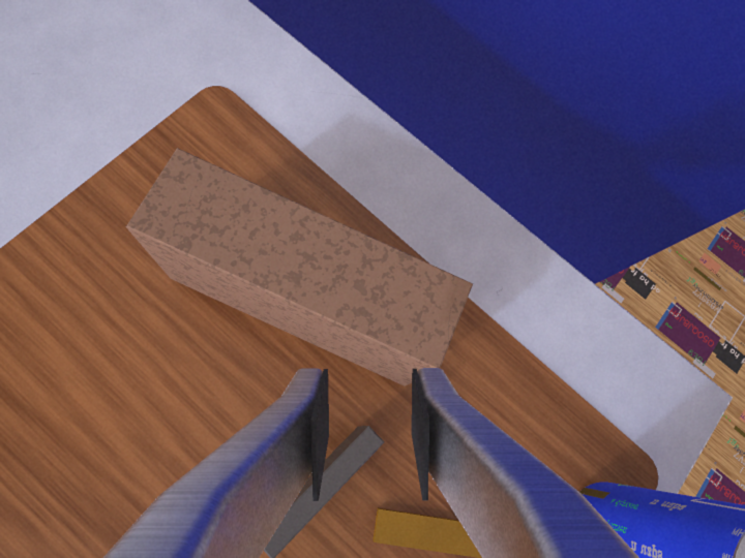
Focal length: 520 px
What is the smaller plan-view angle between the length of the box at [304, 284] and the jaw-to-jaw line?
about 24 degrees

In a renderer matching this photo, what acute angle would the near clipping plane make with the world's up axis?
about 72 degrees

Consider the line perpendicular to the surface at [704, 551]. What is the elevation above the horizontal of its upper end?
about 0 degrees

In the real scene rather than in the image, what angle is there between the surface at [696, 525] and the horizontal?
about 90 degrees

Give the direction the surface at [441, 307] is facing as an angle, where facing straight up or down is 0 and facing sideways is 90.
about 0 degrees

